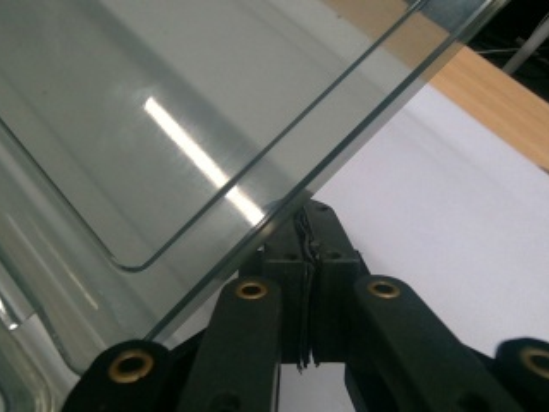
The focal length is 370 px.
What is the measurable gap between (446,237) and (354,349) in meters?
0.098

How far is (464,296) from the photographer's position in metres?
0.138

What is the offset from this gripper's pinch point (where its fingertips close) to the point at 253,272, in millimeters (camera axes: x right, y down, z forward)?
(-10, 6, -32)

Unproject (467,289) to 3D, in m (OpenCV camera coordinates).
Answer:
(0.072, 0.031, 0.140)

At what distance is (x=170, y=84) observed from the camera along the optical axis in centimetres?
13.4

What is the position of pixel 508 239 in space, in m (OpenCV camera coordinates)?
(0.098, 0.014, 0.158)

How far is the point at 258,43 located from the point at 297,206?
115 mm

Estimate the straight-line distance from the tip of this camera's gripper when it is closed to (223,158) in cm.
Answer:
3.2

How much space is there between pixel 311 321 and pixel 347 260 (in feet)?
0.051

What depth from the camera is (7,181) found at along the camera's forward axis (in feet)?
0.328

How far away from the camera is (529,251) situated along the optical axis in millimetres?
157

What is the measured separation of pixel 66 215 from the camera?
0.098 m

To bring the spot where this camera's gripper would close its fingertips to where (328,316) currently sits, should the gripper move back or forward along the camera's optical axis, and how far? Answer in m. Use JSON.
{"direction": "back", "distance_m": 0.034}

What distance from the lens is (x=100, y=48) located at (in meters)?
0.136

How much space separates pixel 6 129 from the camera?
4.32 inches

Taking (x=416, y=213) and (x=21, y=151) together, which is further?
(x=416, y=213)

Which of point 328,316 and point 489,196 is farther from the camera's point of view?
point 489,196

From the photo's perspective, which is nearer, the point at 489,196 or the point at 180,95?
the point at 180,95

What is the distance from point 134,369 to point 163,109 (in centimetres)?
9.2

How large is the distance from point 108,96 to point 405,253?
120 mm

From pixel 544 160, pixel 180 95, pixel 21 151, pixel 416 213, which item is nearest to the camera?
pixel 21 151

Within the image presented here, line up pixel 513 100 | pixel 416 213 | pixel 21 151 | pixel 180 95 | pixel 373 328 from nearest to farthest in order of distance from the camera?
pixel 373 328 < pixel 21 151 < pixel 180 95 < pixel 416 213 < pixel 513 100

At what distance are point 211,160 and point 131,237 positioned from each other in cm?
3.4

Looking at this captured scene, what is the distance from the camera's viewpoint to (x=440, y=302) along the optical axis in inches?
5.30

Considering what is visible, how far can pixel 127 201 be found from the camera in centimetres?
10.2

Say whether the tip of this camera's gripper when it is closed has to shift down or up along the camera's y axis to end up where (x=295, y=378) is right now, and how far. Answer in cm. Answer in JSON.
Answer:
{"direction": "down", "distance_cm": 4.2}

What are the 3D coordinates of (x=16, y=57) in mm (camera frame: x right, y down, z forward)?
(-91, -52, 127)
